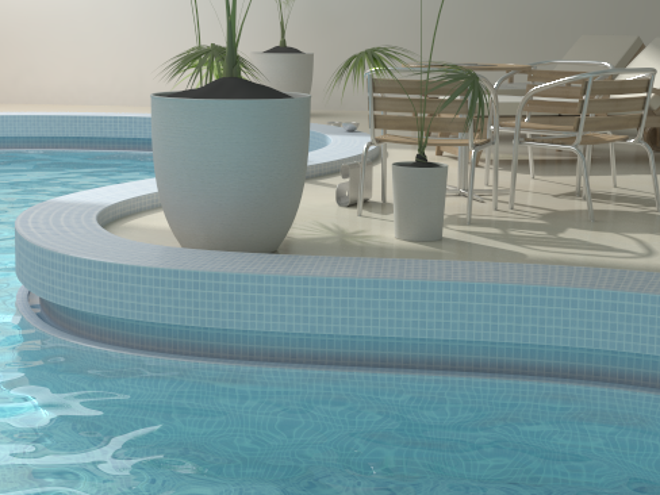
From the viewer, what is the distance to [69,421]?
11.8ft

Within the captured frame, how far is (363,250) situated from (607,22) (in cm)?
843

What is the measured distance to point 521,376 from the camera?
416cm

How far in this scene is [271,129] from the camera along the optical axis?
182 inches

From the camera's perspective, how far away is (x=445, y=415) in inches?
148

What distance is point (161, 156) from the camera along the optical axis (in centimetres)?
474

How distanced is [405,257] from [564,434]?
1426 millimetres

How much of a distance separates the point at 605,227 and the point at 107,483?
3.24 metres

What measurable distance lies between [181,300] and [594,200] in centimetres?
308

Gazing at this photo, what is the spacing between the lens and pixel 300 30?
42.8ft

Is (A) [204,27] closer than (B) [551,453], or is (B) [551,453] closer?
(B) [551,453]

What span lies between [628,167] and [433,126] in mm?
2770

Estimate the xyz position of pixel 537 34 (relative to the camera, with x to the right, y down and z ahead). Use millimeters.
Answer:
(2196, -2259, 12733)

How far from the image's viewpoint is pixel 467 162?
665 centimetres

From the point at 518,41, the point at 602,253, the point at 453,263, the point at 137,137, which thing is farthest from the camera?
the point at 518,41

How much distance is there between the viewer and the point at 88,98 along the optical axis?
13.5 meters

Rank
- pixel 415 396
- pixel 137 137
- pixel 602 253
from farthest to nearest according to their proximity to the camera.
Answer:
pixel 137 137
pixel 602 253
pixel 415 396

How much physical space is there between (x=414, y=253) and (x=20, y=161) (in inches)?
238

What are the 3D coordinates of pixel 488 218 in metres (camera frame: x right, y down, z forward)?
(0.77, -0.15, 5.92)

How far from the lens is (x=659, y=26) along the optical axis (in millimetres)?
12560

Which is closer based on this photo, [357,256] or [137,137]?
[357,256]

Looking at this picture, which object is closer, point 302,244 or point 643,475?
point 643,475

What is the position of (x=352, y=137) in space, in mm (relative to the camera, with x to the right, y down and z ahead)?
(170, -845, 9171)
